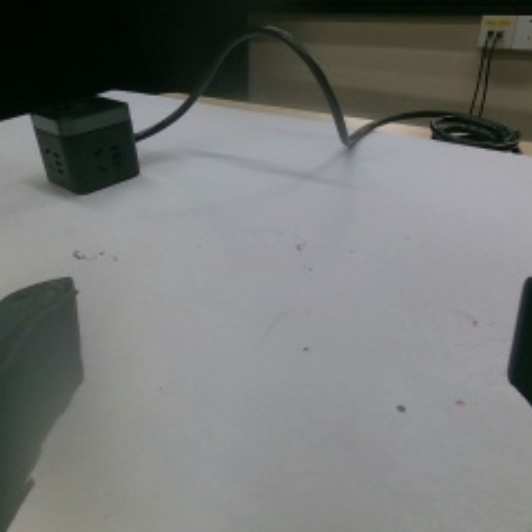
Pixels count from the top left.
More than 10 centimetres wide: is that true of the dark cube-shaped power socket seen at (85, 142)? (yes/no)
no

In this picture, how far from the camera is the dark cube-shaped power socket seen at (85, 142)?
347 millimetres

